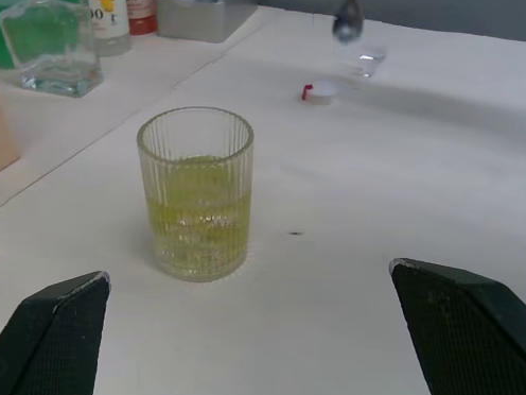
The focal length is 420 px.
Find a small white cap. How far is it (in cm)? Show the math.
Position in the image: (319, 92)
Edges: (304, 89), (336, 94)
Size in the image = √((336 - 304)² + (94 - 89)²) = 32 px
True size ≈ 3.5 cm
Distance from the camera = focal length × true size / size in the image = 420 × 3.5 / 32 = 45.9 cm
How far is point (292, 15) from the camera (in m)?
0.671
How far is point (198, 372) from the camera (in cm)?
23.6
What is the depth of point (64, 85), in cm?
46.5
